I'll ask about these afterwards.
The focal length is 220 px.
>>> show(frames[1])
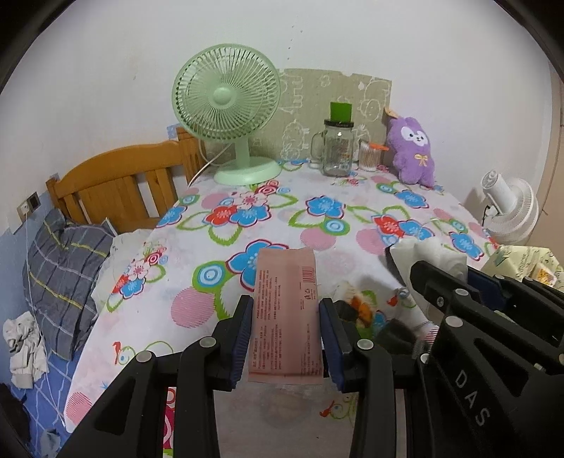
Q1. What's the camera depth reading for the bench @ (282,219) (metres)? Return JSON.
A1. {"result_m": 0.365}

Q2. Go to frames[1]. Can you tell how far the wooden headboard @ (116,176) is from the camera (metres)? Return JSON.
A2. {"result_m": 0.591}

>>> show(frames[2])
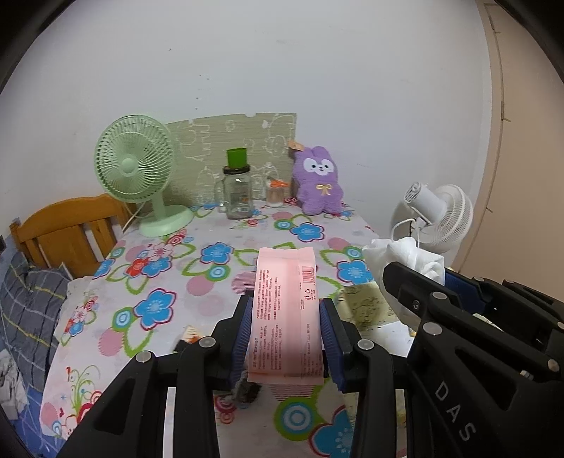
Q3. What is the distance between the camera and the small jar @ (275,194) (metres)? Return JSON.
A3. {"result_m": 0.626}

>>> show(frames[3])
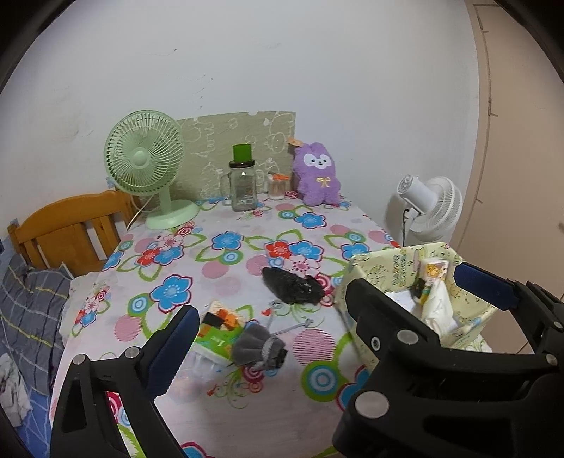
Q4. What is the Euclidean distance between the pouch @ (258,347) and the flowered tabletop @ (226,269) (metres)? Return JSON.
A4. {"result_m": 0.204}

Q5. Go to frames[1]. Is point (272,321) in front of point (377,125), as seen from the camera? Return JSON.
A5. {"result": true}

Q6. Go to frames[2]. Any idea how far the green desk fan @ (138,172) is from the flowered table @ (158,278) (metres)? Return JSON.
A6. {"result_m": 0.236}

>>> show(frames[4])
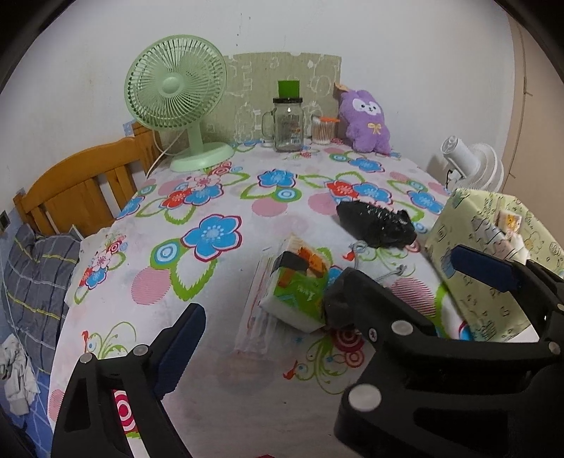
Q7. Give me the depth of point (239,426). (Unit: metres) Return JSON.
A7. {"result_m": 0.117}

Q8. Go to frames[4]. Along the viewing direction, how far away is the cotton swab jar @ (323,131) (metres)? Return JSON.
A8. {"result_m": 0.537}

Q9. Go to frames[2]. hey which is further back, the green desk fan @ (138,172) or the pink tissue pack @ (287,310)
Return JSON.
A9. {"result": "green desk fan"}

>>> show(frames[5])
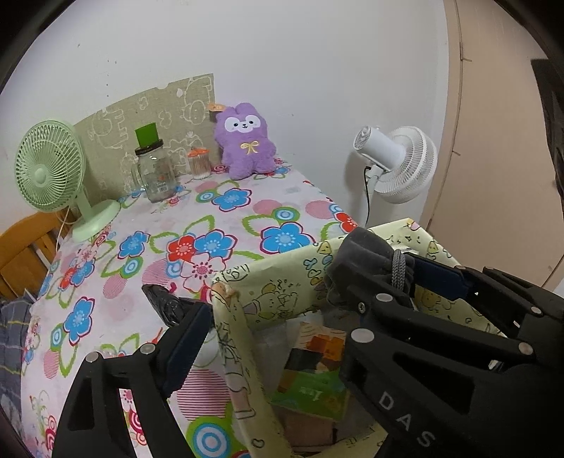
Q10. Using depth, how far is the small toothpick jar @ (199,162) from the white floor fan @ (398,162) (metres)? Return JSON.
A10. {"result_m": 0.591}

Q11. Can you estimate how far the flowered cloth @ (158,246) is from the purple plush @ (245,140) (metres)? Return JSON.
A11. {"result_m": 0.311}

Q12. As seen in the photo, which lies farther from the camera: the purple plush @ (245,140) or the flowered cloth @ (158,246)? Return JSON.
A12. {"result": "purple plush"}

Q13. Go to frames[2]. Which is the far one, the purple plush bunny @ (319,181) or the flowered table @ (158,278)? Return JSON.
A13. {"result": "purple plush bunny"}

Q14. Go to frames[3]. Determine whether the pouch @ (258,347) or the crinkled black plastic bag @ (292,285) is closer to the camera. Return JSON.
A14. {"result": "pouch"}

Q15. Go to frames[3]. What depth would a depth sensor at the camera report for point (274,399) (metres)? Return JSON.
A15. {"result_m": 0.201}

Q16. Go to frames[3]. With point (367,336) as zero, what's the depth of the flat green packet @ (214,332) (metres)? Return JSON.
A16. {"result_m": 0.165}

